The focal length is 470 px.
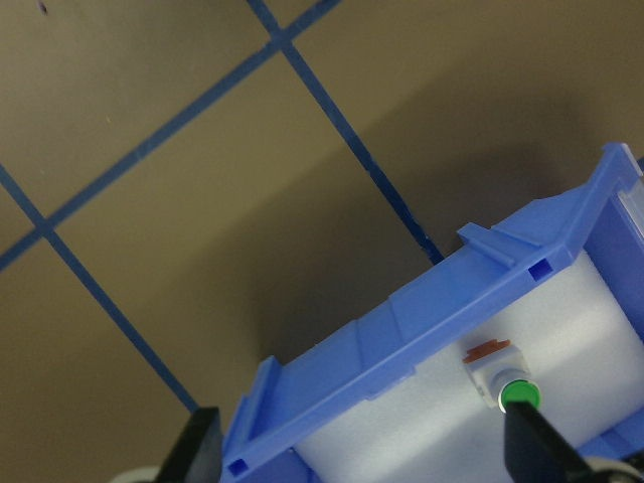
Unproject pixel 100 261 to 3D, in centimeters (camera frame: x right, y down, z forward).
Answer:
(-17.0, 1.5, 35.1)

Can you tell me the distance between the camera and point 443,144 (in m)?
0.336

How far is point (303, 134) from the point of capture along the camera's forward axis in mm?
335

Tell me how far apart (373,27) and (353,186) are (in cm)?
11.1

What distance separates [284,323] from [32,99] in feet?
0.806

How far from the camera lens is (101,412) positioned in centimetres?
37.0

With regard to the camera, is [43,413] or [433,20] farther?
[43,413]

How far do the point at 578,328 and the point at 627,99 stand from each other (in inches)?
6.62

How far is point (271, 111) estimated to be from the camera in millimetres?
332

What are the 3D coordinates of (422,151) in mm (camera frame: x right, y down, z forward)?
(69, -65, 337)

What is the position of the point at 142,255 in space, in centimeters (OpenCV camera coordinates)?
(-13.8, 1.1, 35.0)

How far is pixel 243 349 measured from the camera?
36.1 centimetres

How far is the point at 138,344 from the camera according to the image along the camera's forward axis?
14.19 inches

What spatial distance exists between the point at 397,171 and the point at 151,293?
0.679 feet

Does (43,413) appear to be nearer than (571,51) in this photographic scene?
No

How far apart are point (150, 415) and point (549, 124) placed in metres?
0.375

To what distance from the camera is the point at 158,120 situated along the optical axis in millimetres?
335

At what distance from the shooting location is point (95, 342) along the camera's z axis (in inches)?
14.18

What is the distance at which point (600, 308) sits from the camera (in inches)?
13.27

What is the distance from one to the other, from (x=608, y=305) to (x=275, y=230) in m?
0.249
